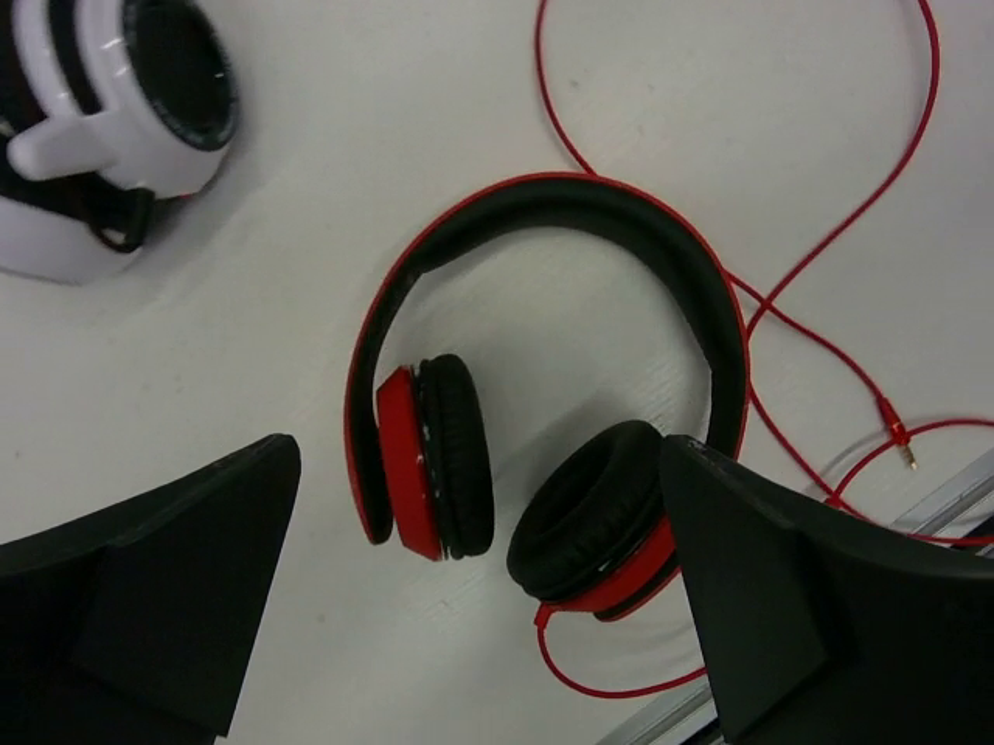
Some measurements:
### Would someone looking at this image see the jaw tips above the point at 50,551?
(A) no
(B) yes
(B)

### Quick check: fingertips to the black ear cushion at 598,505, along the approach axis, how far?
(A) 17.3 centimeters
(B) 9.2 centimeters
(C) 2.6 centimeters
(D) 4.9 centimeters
(C)

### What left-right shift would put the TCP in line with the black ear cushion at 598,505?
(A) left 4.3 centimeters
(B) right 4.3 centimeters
(B)

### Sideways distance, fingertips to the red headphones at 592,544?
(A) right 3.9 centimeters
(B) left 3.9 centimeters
(A)

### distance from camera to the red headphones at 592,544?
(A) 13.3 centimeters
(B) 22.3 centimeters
(B)

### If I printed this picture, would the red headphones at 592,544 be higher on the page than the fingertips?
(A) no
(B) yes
(A)

